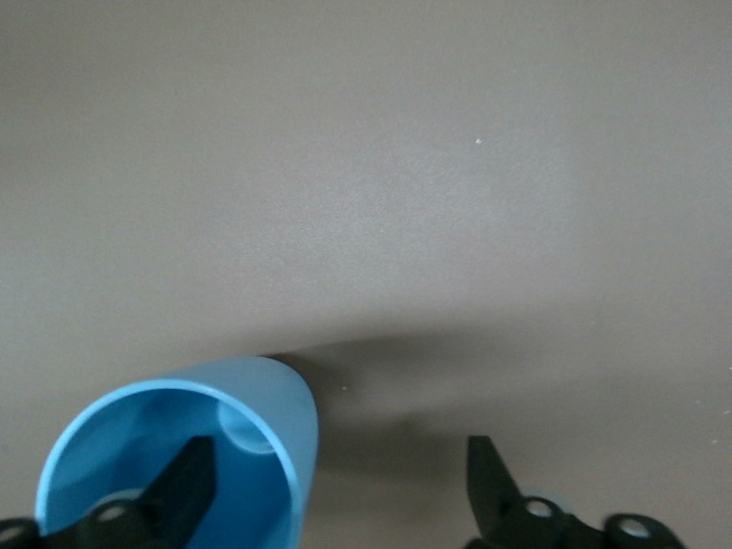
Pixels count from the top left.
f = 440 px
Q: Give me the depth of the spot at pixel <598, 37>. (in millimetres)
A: 224 millimetres.
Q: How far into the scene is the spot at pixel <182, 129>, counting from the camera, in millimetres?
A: 231 millimetres.
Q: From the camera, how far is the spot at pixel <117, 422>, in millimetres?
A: 161 millimetres.
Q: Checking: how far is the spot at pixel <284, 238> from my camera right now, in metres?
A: 0.232 metres.
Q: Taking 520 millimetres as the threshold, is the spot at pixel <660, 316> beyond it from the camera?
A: Nope.
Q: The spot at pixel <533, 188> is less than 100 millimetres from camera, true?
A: Nope.
